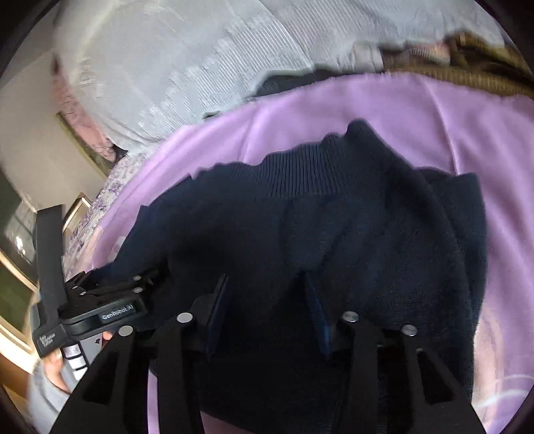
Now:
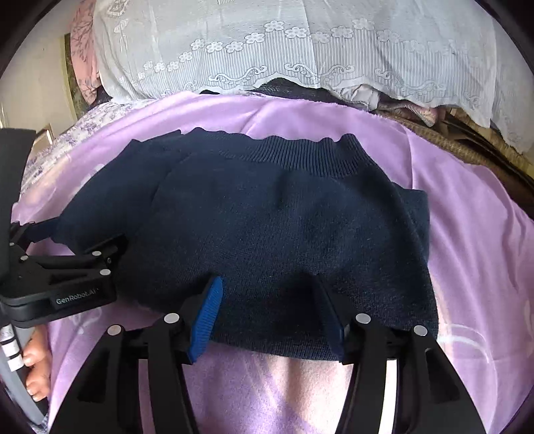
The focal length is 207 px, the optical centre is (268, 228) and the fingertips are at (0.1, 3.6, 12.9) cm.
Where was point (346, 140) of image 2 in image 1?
[355, 128]
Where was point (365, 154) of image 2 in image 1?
[379, 141]
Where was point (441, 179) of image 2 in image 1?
[487, 141]
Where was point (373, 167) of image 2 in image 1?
[391, 159]
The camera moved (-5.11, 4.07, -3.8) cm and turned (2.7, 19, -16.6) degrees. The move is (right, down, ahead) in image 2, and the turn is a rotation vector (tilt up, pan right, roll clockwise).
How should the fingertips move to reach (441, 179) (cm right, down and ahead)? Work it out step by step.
Match in image 1: (487, 141)
Lens distortion: too large to triangulate
Estimated depth ≈ 17.4 cm
Right of the camera ≈ 20.3 cm
Down from the camera ≈ -5.7 cm
From the fingertips = (right, down, depth) - fingertips = (20.3, -5.7, 17.4) - (0.1, 3.6, 12.9) = (20.2, -9.3, 4.5) cm
Would the fingertips close on that exact spot? no
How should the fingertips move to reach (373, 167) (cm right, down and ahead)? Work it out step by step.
Match in image 1: (391, 159)
Lens distortion: noticeable, but triangulation still works here
Without the rotation = (391, 159) rotated by (-2.7, -19, 16.6) degrees = (322, 201)
Shift in x = 322 - 373 = -51 px
Pixels from centre = 322 - 268 = 54 px
Depth = (focal length × move right - pixels from centre × move ahead) / shift = (207 × (-5.11) - 54 × (-3.8)) / (-51) = (-1057.77 - (-205.2)) / (-51) = -852.57 / (-51) = 16.7 cm
Right of the camera ≈ 9.6 cm
Down from the camera ≈ -5.6 cm
From the fingertips = (right, down, depth) - fingertips = (9.6, -5.6, 16.7) - (0.1, 3.6, 12.9) = (9.5, -9.2, 3.8) cm
Would the fingertips close on that exact spot? no
